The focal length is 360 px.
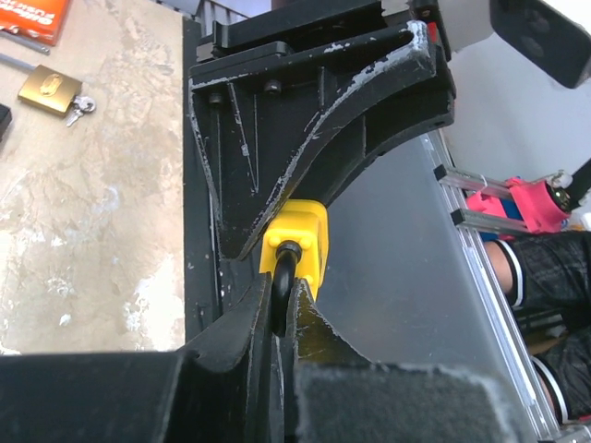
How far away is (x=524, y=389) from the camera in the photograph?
61.3cm

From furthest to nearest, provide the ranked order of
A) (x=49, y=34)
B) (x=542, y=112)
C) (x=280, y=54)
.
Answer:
(x=542, y=112), (x=49, y=34), (x=280, y=54)

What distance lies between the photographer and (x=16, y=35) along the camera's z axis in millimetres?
421

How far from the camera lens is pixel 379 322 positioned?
1.670 ft

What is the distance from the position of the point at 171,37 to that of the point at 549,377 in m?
0.94

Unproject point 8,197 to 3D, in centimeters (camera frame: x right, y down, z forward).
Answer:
(-28.1, -2.5, 34.2)

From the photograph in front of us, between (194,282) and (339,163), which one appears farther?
(194,282)

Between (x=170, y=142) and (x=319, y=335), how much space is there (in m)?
0.45

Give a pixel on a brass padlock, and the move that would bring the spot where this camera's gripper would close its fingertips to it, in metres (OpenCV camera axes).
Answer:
[48, 89], offset (-0.277, -0.176, 0.252)

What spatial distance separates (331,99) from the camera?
0.13m

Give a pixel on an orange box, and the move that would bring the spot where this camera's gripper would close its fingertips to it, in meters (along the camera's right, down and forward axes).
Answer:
(28, 18), offset (-0.313, -0.266, 0.271)

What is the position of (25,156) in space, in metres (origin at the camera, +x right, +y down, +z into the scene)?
(-0.286, -0.070, 0.368)

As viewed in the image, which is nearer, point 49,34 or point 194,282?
point 194,282

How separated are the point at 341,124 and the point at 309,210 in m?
0.04

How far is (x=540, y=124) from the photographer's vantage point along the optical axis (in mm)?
2152

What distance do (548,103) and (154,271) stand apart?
2515 millimetres

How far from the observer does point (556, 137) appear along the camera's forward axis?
2.06 meters

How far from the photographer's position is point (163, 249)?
40.1cm

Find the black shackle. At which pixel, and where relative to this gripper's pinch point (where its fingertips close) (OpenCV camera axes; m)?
(283, 269), offset (0.001, -0.007, -0.011)

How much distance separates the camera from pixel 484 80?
2.54 m
